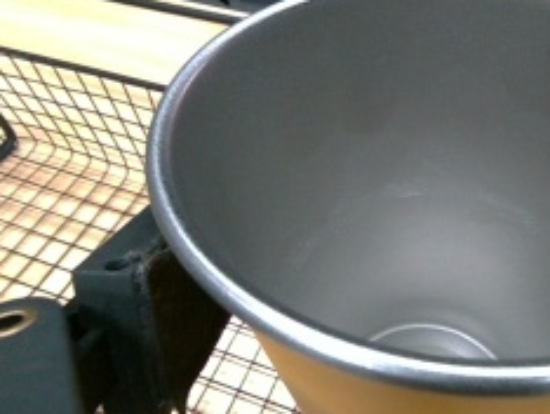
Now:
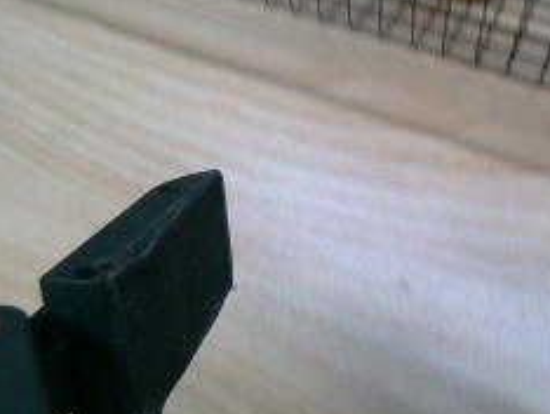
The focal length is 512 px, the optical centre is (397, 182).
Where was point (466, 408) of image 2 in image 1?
out of view
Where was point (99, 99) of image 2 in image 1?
out of view
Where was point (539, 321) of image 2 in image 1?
out of view
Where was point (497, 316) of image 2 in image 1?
out of view
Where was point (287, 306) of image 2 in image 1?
out of view
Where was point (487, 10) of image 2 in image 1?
out of view
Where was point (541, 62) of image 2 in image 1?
out of view
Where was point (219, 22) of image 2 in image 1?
out of view
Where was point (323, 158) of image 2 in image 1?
out of view
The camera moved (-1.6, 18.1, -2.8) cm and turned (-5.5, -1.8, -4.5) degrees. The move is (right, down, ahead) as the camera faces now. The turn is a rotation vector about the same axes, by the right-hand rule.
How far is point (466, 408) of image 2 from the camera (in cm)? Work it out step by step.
Same point in image 1: out of view, so can't triangulate
Depth ≈ 12.8 cm
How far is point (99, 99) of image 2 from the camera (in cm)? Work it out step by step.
Same point in image 1: out of view, so can't triangulate
Depth ≈ 18.4 cm
